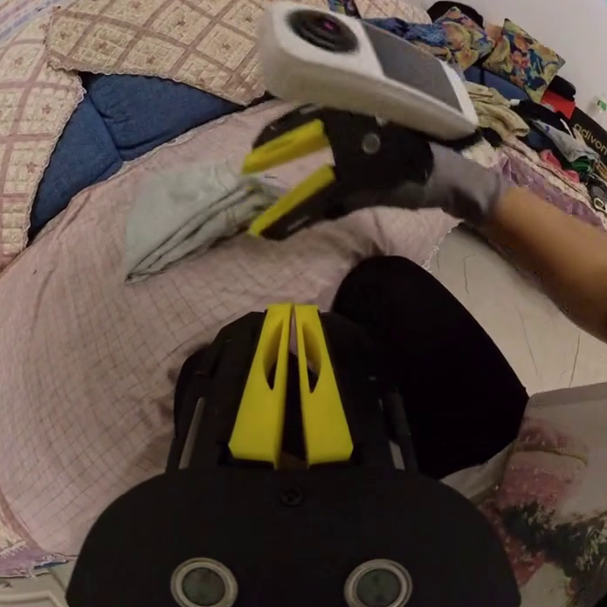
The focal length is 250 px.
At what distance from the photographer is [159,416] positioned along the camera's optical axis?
0.314m

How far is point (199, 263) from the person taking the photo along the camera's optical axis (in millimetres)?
426

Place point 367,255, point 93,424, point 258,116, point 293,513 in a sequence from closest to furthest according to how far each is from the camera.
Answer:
1. point 293,513
2. point 93,424
3. point 367,255
4. point 258,116

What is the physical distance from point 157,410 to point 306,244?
0.385 m

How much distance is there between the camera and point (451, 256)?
1437mm

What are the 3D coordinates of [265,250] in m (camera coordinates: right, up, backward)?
(-0.071, 0.099, -0.445)

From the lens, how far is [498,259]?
144.1 cm

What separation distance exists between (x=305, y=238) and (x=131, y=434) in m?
0.460

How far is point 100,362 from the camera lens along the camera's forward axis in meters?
0.329

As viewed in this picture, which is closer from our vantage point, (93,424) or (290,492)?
(290,492)

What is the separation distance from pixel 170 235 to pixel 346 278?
13.22 inches

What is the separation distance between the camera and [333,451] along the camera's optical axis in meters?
0.061

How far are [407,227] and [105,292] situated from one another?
2.228 ft

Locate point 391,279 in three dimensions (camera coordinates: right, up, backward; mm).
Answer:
(157, 42, -419)

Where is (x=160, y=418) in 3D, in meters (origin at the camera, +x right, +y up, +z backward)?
(-0.220, -0.178, -0.314)

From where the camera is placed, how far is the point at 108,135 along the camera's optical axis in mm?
593

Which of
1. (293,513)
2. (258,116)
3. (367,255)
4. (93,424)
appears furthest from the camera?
(258,116)

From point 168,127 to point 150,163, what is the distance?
0.676 feet

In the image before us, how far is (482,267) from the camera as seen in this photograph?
55.42 inches

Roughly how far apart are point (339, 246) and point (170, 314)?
1.086 feet

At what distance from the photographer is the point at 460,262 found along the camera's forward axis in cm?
141.9

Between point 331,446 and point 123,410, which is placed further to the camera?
point 123,410

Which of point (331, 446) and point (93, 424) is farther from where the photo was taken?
point (93, 424)
